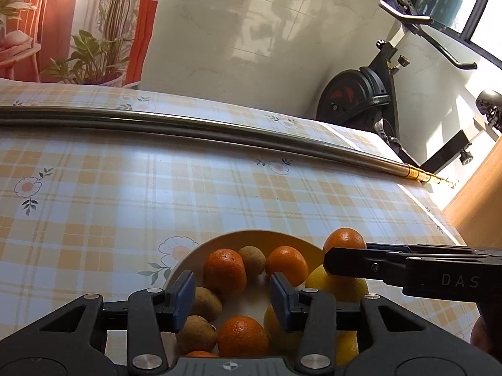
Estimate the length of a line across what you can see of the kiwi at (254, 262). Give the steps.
Real span ≈ 2.6 cm
Opposite edges: (249, 246), (259, 275)
Span in pixels = sqrt((259 - 249)^2 + (275 - 246)^2) = 31 px
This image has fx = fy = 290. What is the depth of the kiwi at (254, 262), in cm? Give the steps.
Depth = focal length * real span / span in pixels = 290 * 2.6 / 31 = 24.3 cm
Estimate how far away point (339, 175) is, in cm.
43.6
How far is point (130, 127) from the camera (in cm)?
34.1
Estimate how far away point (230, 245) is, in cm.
24.4
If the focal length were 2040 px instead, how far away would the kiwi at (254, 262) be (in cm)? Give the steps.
Depth = focal length * real span / span in pixels = 2040 * 2.6 / 31 = 171.1 cm
